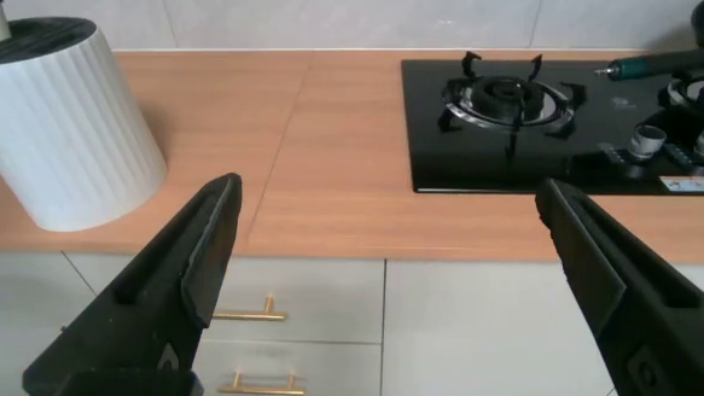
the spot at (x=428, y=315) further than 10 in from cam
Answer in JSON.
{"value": true}
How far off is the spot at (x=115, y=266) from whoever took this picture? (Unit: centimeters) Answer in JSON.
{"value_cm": 43.7}
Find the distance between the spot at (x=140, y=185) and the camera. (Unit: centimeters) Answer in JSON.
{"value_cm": 47.0}
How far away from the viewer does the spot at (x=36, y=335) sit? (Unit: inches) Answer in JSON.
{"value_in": 23.2}
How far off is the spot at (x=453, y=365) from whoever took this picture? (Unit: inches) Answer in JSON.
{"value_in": 25.1}
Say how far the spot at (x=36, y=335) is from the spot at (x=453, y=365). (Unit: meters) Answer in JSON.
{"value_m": 0.634}
